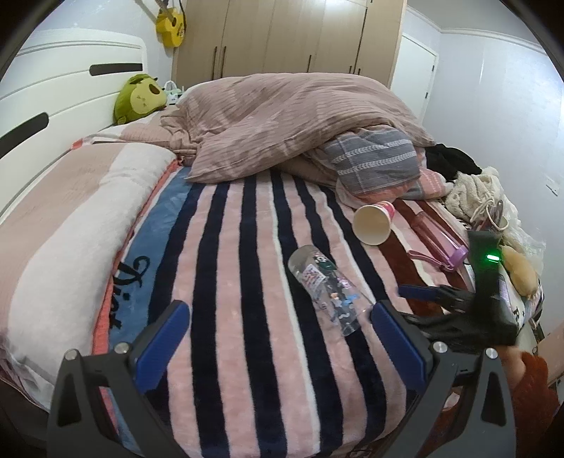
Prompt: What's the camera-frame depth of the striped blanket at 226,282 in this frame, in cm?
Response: Roughly 30.8 cm.

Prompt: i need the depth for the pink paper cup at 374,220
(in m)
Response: Roughly 0.399 m.

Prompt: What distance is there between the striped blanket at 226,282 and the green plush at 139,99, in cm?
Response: Roughly 97.4 cm.

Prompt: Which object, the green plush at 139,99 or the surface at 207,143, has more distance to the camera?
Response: The green plush at 139,99.

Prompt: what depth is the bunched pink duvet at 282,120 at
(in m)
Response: Roughly 0.525 m.

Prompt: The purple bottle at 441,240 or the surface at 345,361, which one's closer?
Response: The surface at 345,361.

